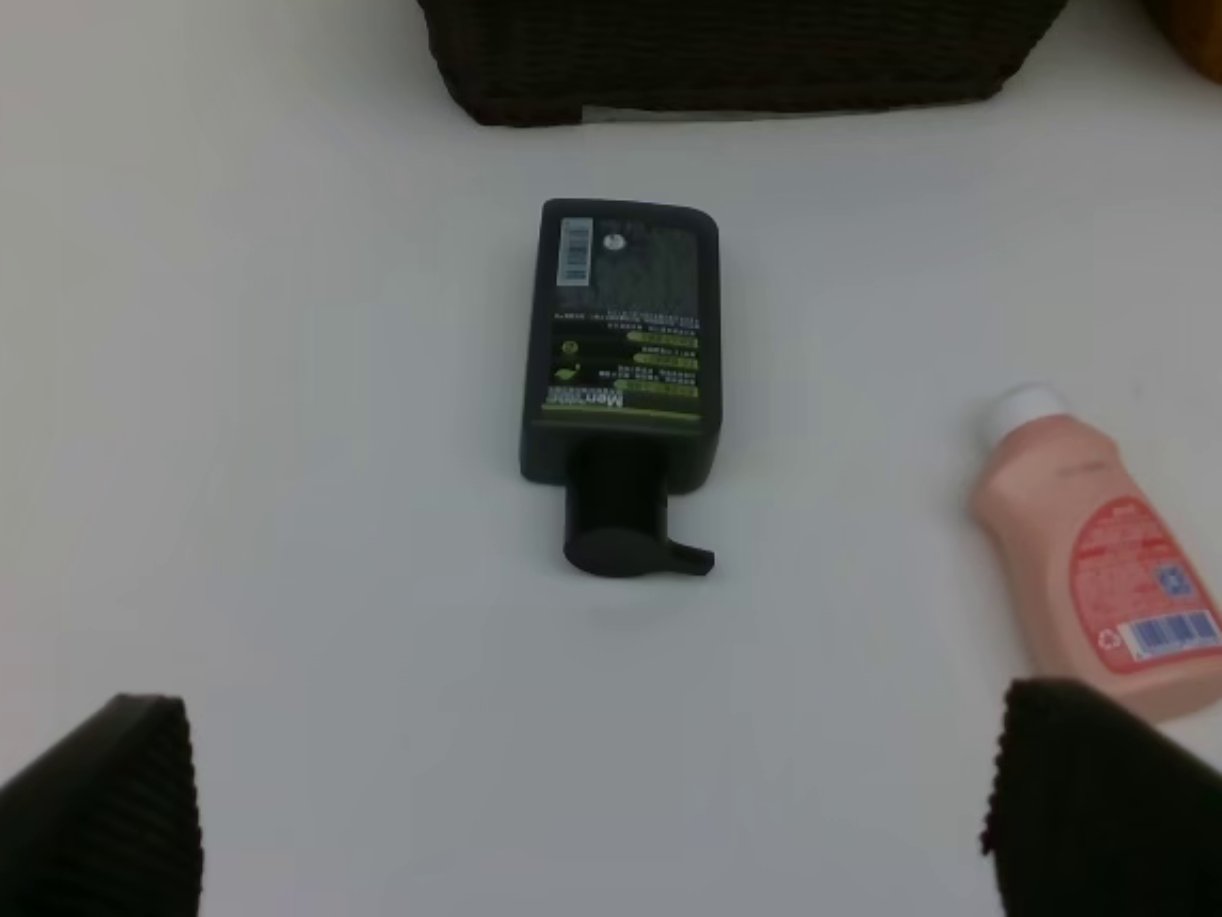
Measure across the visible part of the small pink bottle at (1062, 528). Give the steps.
Physical span ≈ 11.3 cm
Edge pixels: (992, 411), (1175, 716)
Span in the image = √((1175 − 992)² + (716 − 411)²) = 356 px
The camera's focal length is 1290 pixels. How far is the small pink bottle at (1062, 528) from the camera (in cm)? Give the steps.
Depth = focal length × physical span / span in the image = 1290 × 11.3 / 356 = 40.9 cm
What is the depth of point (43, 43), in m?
0.54
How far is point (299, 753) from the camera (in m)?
0.37
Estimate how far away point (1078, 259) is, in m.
0.51
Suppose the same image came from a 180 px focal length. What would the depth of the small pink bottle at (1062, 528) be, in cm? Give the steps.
Depth = focal length × physical span / span in the image = 180 × 11.3 / 356 = 5.7 cm
